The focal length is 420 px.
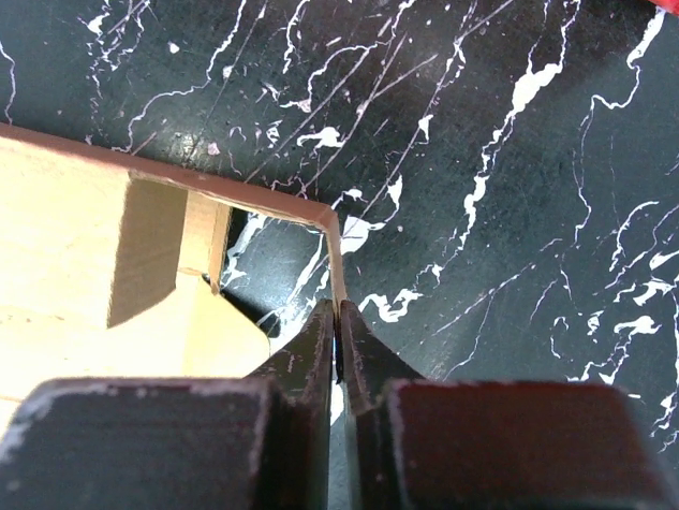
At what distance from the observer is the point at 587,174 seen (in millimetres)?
204

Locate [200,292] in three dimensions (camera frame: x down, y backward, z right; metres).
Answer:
(0.019, -0.211, -0.070)

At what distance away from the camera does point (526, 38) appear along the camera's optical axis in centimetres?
19.4

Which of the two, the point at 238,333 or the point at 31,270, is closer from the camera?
the point at 31,270

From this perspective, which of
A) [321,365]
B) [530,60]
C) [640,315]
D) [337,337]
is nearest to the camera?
[321,365]

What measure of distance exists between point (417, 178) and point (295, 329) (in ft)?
0.32

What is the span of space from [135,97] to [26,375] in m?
0.16

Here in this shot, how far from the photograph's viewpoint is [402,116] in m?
0.20

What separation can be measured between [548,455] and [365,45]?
0.20 m

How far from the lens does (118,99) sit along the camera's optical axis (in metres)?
0.20

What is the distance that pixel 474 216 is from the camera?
0.681 ft

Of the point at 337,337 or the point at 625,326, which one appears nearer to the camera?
the point at 337,337

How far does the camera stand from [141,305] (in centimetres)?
13.9

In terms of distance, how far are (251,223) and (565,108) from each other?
16.2 cm

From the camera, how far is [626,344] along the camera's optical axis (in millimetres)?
218

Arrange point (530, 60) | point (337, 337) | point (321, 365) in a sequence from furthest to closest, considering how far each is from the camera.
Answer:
point (530, 60) > point (337, 337) > point (321, 365)

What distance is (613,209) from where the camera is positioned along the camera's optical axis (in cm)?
20.7

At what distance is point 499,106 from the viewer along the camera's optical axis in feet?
0.65

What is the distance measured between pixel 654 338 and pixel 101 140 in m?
0.30

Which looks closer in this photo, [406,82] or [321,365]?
[321,365]

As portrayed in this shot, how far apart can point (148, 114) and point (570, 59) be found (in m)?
0.20

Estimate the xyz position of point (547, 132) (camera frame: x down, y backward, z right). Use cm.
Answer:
(-5.9, -20.1, 10.0)

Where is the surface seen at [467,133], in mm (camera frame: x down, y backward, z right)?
(-58, -201, 61)
